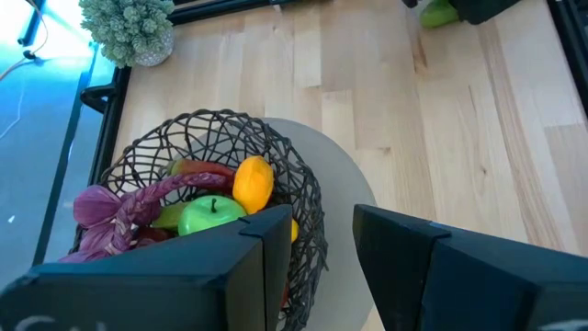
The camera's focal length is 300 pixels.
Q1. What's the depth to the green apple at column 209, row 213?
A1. 33.9 centimeters

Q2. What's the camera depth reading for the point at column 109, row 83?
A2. 56.4 centimeters

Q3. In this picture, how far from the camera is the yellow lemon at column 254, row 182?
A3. 36.1 centimeters

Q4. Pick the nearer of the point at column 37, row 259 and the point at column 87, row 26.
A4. The point at column 87, row 26

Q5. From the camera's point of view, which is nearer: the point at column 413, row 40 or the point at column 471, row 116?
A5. The point at column 471, row 116

